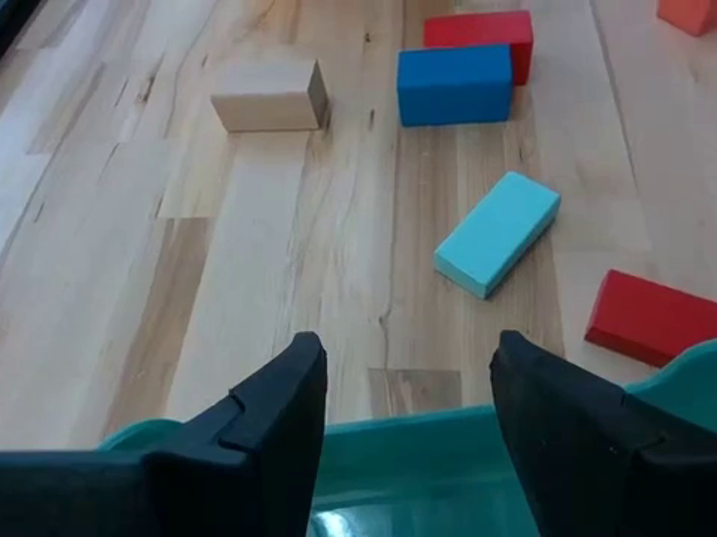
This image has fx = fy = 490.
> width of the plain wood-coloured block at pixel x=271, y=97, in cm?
It's about 4.1 cm across.
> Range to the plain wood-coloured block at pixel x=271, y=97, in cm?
Its depth is about 27.3 cm.
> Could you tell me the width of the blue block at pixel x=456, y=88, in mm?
That'd be about 39 mm.
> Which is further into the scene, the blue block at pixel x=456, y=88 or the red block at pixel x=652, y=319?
The blue block is more distant.
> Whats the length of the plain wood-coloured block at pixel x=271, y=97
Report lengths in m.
Maybe 0.065 m.
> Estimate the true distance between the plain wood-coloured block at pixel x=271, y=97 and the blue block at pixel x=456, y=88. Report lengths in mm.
Straight line: 103 mm.
